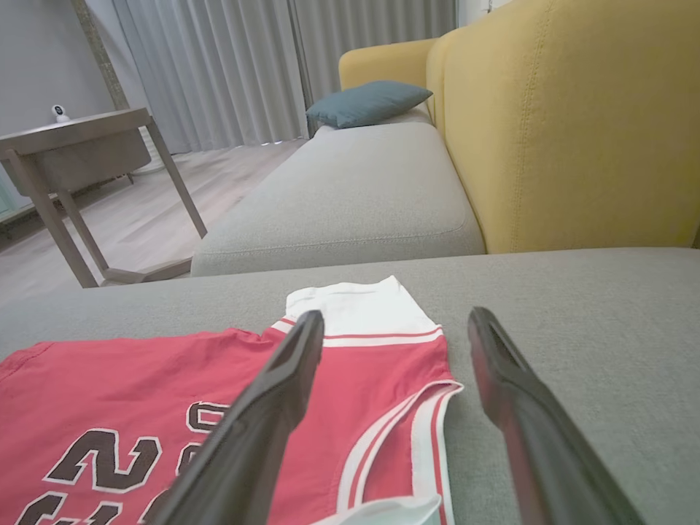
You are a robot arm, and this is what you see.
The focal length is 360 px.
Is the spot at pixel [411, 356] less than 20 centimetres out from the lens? no
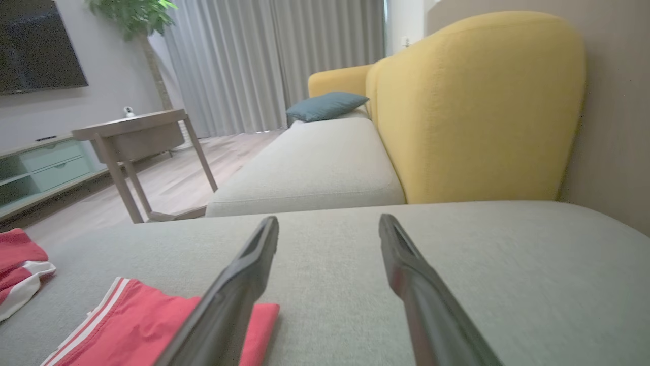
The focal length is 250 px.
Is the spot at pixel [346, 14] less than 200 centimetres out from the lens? no
